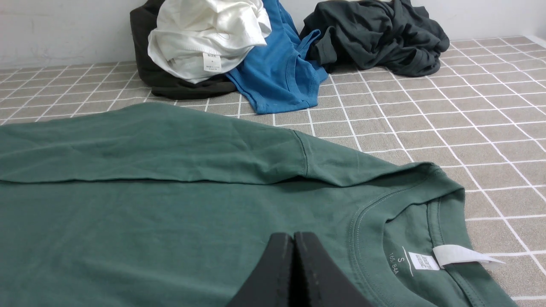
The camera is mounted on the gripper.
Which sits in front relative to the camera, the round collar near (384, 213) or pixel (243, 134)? the round collar near (384, 213)
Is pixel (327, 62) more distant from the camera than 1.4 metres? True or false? false
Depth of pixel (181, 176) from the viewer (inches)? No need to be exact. 16 inches
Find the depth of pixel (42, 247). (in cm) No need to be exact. 34 centimetres
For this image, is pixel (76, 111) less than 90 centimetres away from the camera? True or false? true
